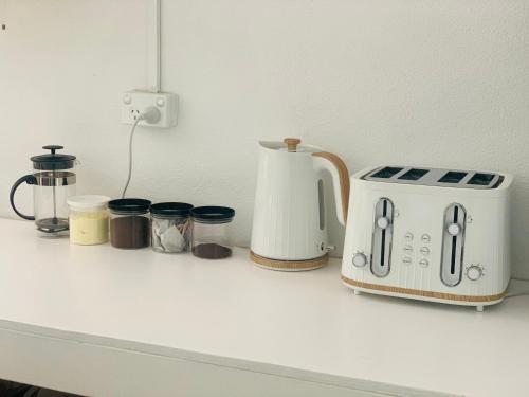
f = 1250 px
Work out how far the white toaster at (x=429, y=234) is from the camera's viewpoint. roughly 222.5 cm
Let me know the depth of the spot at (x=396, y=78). roughly 244.6 cm
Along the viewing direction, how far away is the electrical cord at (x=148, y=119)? roughly 262.7 cm
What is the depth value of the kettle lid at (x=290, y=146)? roughly 242.5 cm
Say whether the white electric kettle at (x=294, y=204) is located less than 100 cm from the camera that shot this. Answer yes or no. no
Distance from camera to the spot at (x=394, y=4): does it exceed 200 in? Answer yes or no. no
